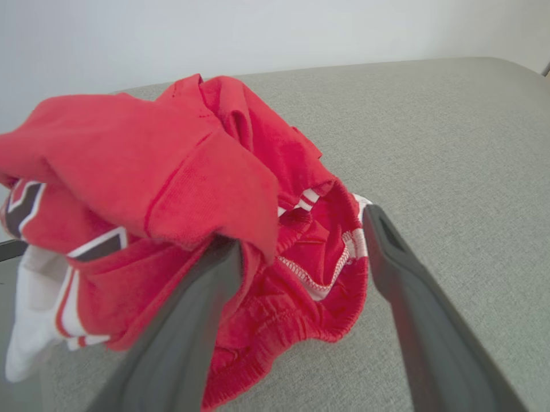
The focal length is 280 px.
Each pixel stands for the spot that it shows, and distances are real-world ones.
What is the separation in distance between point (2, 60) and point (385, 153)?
1.525ft

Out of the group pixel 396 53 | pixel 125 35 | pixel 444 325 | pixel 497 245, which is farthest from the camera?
pixel 396 53

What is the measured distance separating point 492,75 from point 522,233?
0.420 meters

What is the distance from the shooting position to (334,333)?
0.157 metres

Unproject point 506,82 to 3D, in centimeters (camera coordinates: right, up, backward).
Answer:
(44.4, 23.8, -49.6)

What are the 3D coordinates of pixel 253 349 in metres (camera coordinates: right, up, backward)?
(-0.011, -0.076, -0.148)

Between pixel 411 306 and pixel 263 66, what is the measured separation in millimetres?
475

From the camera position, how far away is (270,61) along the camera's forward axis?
0.462 metres

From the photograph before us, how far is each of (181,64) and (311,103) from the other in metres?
0.209

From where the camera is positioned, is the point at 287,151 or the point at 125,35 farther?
the point at 125,35

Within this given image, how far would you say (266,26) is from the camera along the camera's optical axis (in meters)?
0.417

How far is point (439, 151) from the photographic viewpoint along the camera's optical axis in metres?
0.316

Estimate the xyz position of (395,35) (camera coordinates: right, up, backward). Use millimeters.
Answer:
(226, 321, -505)

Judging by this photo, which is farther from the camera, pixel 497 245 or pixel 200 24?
pixel 200 24

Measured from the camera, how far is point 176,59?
406mm

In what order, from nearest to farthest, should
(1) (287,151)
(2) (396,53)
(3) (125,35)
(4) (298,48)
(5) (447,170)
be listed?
(1) (287,151)
(5) (447,170)
(3) (125,35)
(4) (298,48)
(2) (396,53)

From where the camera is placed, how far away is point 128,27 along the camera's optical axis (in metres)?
0.357

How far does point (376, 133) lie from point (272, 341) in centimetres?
26.6

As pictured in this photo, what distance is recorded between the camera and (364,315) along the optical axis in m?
0.191

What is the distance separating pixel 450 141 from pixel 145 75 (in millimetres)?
424

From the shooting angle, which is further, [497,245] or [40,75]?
[40,75]

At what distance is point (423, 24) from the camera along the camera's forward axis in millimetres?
507

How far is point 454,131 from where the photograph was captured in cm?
34.8
